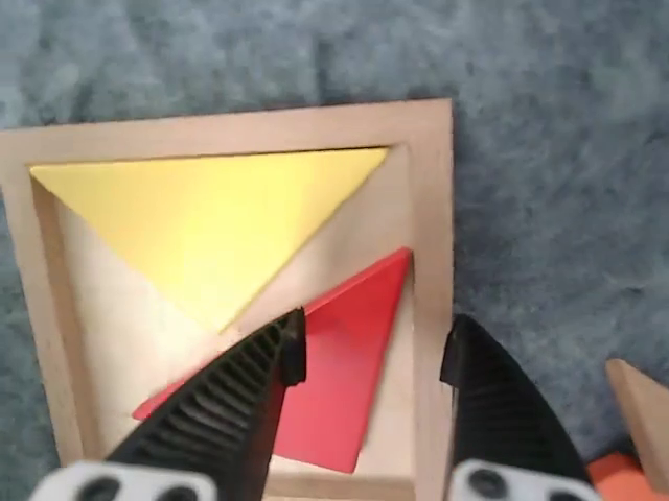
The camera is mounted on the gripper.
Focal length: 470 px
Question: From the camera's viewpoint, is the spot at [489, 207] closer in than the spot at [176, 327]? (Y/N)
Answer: Y.

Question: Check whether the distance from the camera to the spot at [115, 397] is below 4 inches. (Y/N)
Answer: N.

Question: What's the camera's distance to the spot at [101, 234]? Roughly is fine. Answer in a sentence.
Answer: Relative to the camera, the spot at [101, 234] sits at a depth of 5 inches.

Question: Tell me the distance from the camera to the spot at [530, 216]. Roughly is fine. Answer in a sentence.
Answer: In camera coordinates, the spot at [530, 216] has a depth of 5 inches.

